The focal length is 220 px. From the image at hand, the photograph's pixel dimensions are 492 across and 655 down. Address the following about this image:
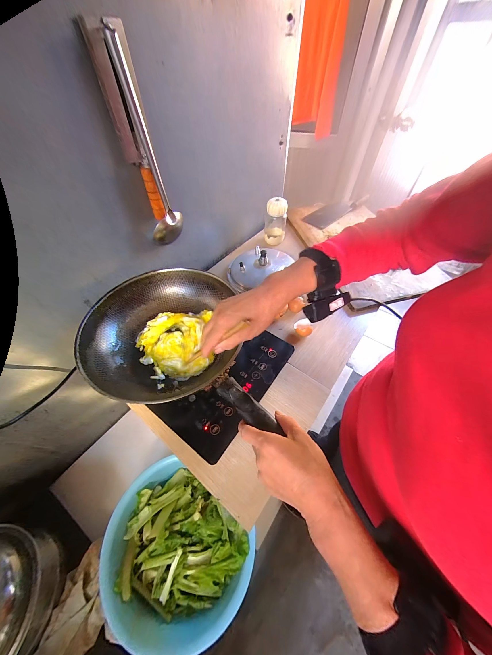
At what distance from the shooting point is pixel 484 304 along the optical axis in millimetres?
166

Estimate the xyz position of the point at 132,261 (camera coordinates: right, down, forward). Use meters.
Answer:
(-0.264, -0.154, 0.517)

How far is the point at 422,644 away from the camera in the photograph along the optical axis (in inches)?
6.37

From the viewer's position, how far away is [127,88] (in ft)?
1.118

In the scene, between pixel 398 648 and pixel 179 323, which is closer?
pixel 398 648

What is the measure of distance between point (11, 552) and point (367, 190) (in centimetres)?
209.7

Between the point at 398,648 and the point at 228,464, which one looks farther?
the point at 228,464

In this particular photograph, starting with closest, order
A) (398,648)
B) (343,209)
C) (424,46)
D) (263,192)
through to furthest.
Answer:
(398,648) → (263,192) → (343,209) → (424,46)

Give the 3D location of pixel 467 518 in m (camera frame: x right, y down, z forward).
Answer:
(0.133, 0.115, 0.133)

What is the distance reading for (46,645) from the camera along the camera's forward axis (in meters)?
0.421

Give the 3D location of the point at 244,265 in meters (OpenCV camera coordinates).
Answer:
(-0.003, -0.187, 0.670)

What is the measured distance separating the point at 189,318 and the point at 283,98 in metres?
0.722

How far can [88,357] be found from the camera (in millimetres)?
409

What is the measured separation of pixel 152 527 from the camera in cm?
51.4

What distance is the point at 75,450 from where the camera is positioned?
25.80 inches

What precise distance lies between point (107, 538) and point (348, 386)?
1260 millimetres

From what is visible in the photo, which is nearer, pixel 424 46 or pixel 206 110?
pixel 206 110

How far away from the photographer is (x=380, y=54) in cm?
125.5

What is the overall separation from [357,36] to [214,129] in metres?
1.261

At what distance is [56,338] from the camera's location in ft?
1.516

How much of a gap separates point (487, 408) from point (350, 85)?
1929 millimetres

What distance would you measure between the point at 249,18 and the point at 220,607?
1.224 meters

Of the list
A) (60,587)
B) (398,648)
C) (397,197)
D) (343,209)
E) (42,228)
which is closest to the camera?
(398,648)
